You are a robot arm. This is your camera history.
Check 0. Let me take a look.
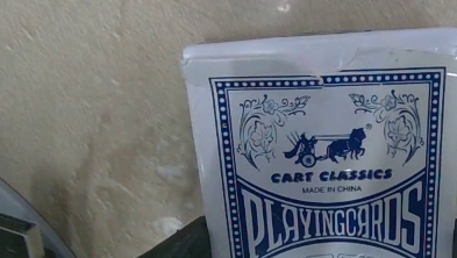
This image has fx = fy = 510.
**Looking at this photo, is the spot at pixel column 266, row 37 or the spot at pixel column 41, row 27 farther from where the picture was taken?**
spot at pixel column 41, row 27

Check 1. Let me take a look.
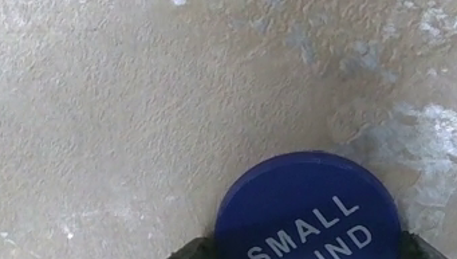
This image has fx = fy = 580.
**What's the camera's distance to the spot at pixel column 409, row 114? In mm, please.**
133

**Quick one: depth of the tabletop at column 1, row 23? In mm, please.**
138

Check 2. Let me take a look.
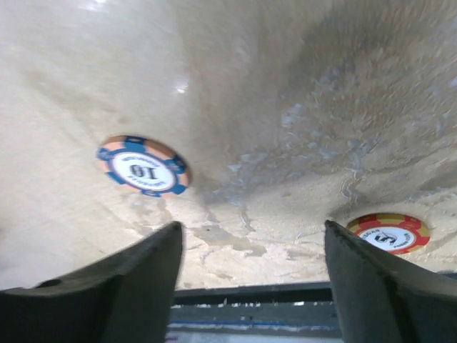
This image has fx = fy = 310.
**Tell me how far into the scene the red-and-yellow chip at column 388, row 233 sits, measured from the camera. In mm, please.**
143

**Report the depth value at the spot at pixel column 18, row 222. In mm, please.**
232

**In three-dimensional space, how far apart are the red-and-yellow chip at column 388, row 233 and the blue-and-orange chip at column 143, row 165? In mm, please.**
118

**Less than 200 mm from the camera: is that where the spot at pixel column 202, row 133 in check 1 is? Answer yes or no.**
Yes.

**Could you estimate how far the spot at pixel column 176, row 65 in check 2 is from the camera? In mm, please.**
94

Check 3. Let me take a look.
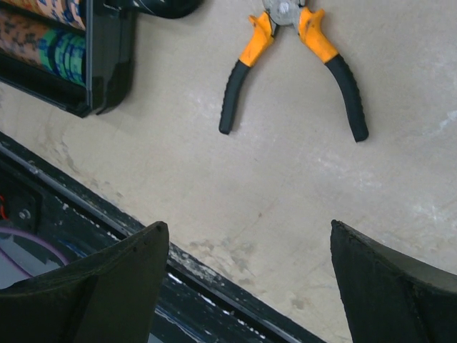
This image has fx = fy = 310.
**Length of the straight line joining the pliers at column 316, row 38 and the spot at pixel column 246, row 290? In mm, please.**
245

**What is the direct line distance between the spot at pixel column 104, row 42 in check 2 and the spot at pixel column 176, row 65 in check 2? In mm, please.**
22

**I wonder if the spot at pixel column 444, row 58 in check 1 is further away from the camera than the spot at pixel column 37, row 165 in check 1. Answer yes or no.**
No.

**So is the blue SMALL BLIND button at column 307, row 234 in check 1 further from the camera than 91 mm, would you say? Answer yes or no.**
Yes.

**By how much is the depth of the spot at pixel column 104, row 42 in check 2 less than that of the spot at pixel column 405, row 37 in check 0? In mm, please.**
20

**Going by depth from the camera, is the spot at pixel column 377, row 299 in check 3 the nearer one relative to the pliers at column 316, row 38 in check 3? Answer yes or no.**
Yes.

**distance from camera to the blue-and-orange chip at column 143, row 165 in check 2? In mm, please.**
137

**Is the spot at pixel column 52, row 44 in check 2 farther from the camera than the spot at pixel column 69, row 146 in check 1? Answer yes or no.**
No.

